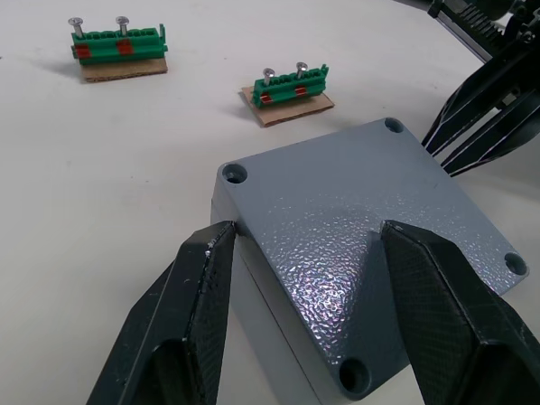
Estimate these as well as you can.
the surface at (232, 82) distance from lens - 21 cm
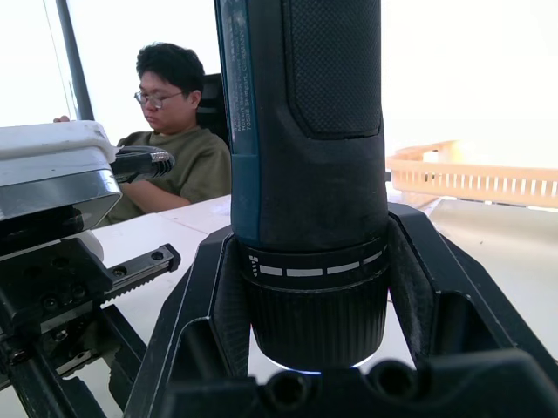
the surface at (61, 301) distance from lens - 13 cm
